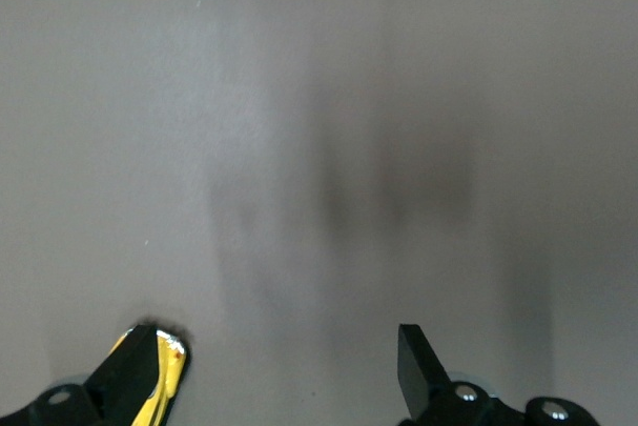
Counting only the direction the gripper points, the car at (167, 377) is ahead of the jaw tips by 8.5cm.
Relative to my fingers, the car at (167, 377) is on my left.
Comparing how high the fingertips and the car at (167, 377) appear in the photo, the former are higher.
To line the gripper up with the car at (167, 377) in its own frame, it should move 7.7cm to the left and 7.1cm down.
